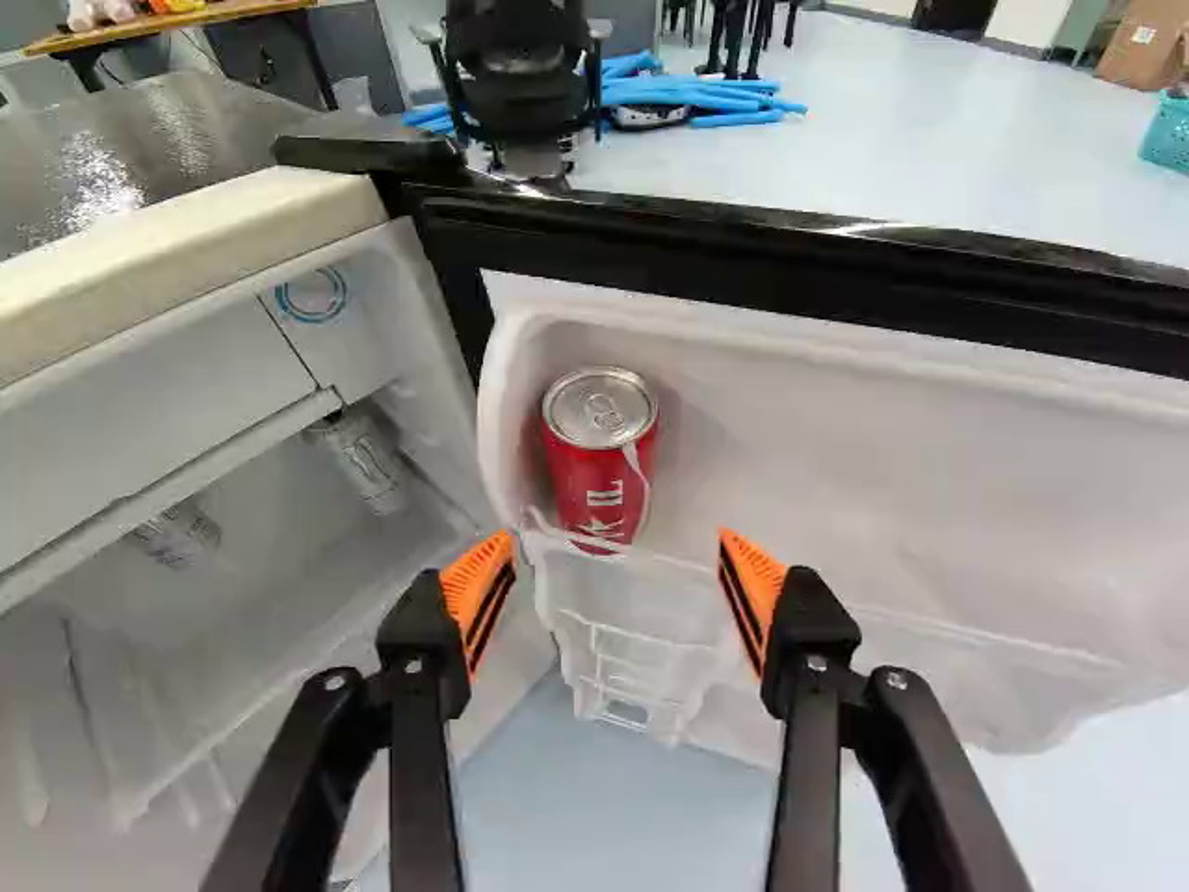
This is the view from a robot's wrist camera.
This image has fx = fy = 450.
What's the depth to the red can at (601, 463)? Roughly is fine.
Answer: around 8 inches
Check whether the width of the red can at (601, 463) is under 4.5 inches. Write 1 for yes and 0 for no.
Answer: 1
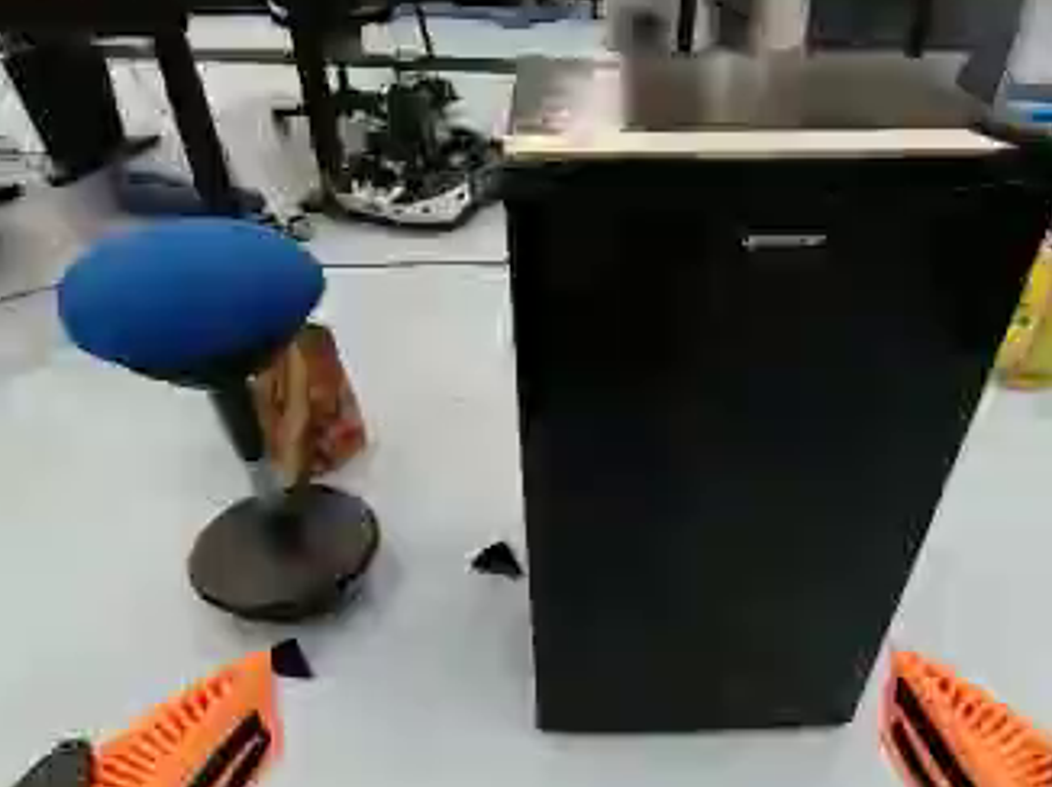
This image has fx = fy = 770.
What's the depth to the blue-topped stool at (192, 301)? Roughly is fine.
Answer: around 36 inches
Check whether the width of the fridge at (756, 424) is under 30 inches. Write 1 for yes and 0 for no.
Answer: 1
